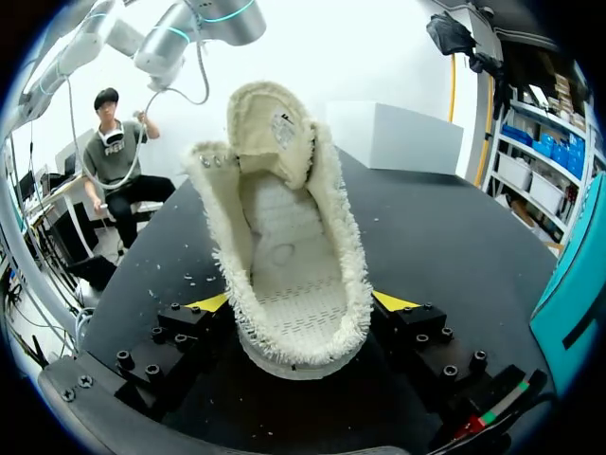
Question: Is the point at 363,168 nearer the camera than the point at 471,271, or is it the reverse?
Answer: point at 471,271

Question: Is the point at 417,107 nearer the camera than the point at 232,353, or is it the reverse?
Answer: point at 232,353

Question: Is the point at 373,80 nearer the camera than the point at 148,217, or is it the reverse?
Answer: point at 373,80

